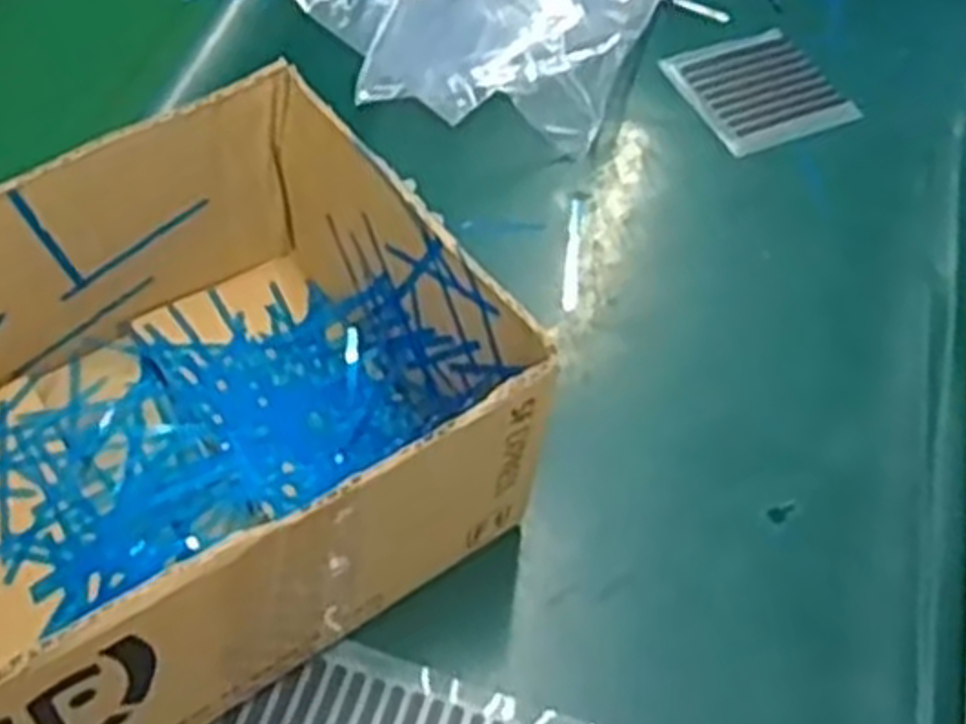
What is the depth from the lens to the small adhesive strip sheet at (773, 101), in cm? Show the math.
Edges: (660, 62), (860, 116)
Actual span across the view ≈ 9.7 cm
Span in pixels = √((860 − 660)² + (116 − 62)²) = 207 px
Focal length ≈ 1220 px
Depth = focal length × actual span ÷ span in pixels = 1220 × 9.7 ÷ 207 = 57.2 cm
